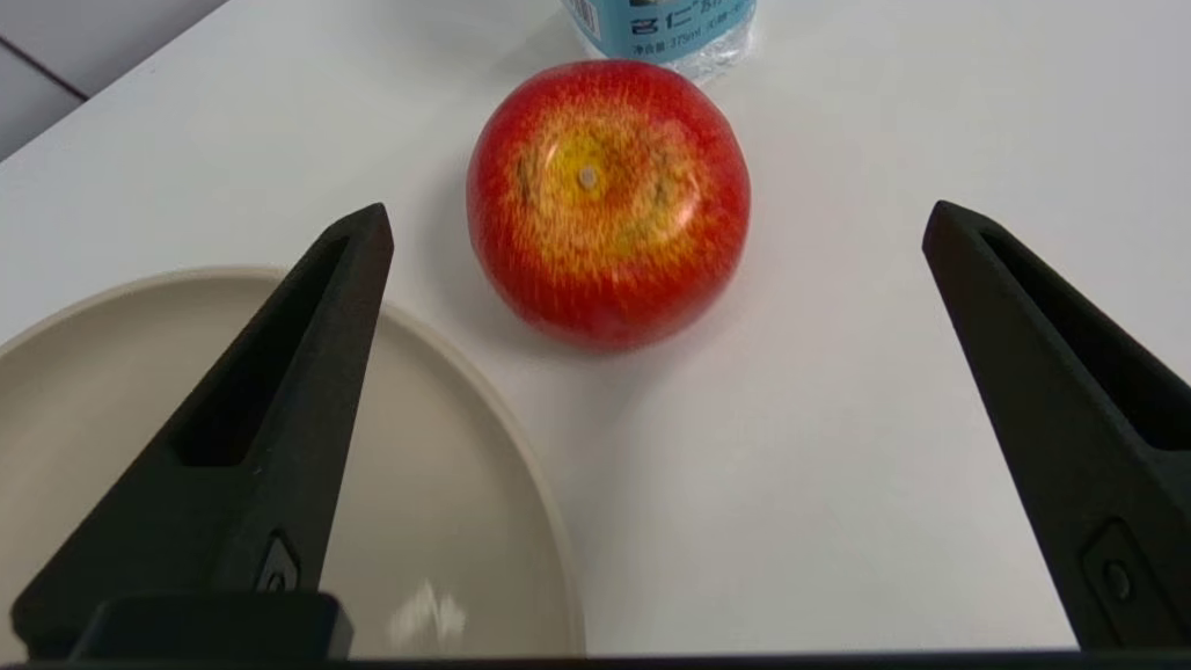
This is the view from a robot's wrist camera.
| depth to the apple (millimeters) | 174 |
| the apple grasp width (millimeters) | 70 |
